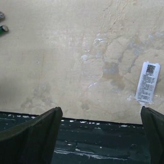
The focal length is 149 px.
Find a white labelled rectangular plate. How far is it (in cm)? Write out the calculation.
Location: (148, 82)
Opposite edges: (141, 105), (152, 63)
Apparent span = √((152 - 141)² + (105 - 63)²) = 43 px
Real span ≈ 6.4 cm
Distance = focal length · real span / apparent span = 149 · 6.4 / 43 = 22.2 cm
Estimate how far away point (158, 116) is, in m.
0.111
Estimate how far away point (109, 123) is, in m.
0.245
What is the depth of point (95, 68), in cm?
22.7
